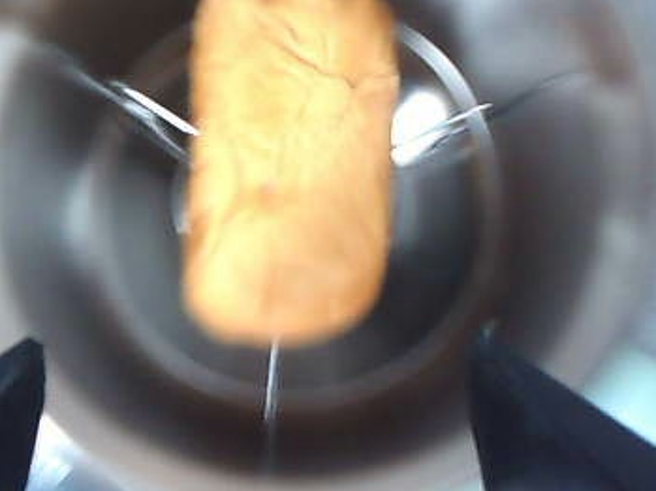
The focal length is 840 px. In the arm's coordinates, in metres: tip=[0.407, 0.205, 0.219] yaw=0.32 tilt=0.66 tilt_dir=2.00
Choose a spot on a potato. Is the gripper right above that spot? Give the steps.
Potato: at (286, 142)
Spot straight below the gripper: (285, 382)
Gap right in the picture ≈ 0.002 m
Gap up in the picture ≈ 0.046 m
Picture right, in the arm's axes = (cos(yaw), sin(yaw)) = (cos(0.32), sin(0.32)) = (0.949, 0.315)
Picture up, in the arm's axes = (-sin(yaw), cos(yaw)) = (-0.315, 0.949)
Move = gap right × picture right + gap up × picture up = 0.002 × (0.949, 0.315) + 0.046 × (-0.315, 0.949) = (-0.013, 0.044) m
Target = tip + move = (0.407, 0.205) + (-0.013, 0.044) = (0.394, 0.249) m
Length of the move = √((-0.013)² + 0.044²) = 0.046 m
Lined up (within 0.02 m)? 0.046 ≥ 0.02, so no
